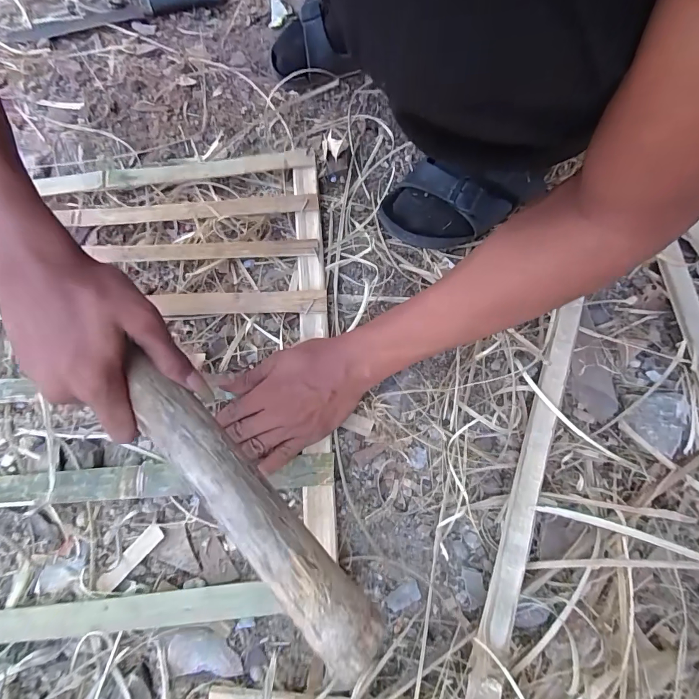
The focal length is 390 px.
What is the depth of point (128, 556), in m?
0.336
